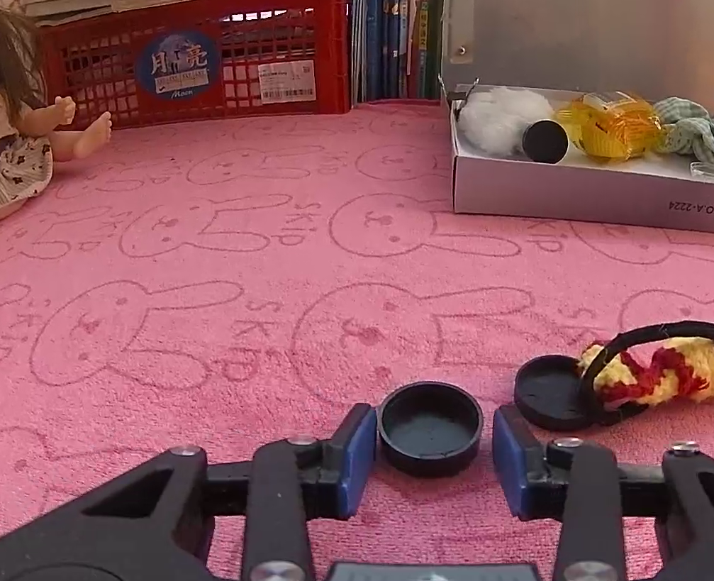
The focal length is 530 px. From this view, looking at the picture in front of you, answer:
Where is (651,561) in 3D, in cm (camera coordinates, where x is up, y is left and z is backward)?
(-7.8, -8.1, -11.9)

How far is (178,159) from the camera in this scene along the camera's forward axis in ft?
1.412

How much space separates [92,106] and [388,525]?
602 mm

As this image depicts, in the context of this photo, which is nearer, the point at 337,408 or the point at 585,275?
the point at 337,408

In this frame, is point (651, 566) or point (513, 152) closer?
point (651, 566)

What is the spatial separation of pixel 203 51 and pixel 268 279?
0.375m

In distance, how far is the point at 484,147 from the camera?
380mm

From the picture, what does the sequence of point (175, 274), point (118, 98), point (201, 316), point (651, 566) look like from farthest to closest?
point (118, 98)
point (175, 274)
point (201, 316)
point (651, 566)

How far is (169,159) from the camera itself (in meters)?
0.432

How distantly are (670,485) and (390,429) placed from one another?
0.095 m

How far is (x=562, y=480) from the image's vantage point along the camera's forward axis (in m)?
0.095

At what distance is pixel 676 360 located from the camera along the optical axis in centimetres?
15.9

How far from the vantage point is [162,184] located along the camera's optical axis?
382mm

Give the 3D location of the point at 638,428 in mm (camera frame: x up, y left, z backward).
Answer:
(-49, -97, -162)

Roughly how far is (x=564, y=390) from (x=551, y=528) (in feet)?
0.194

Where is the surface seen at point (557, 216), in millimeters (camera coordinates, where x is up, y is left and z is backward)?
(44, -117, -294)

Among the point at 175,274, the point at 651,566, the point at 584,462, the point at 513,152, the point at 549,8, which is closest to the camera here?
the point at 584,462

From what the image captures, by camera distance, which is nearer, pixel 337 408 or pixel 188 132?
pixel 337 408

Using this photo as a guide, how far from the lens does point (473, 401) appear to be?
0.159m

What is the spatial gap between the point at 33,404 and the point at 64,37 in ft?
1.693

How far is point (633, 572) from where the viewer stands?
0.118 meters

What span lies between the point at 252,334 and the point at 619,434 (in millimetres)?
150

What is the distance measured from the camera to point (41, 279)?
27.5 cm
